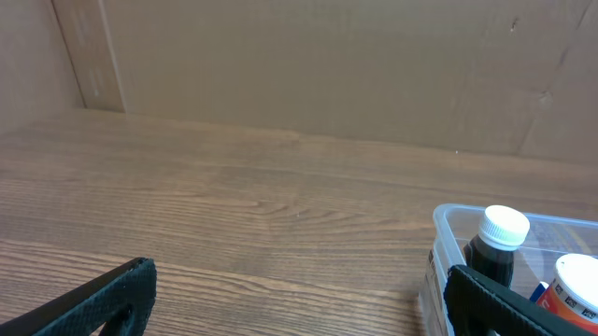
Question: right of the claw: the container at pixel column 559, row 236? Answer yes or no.
Answer: Yes.

Question: Distance of the container at pixel column 559, row 236 from the lens? [millimetres] Leave out the unit.
Answer: 259

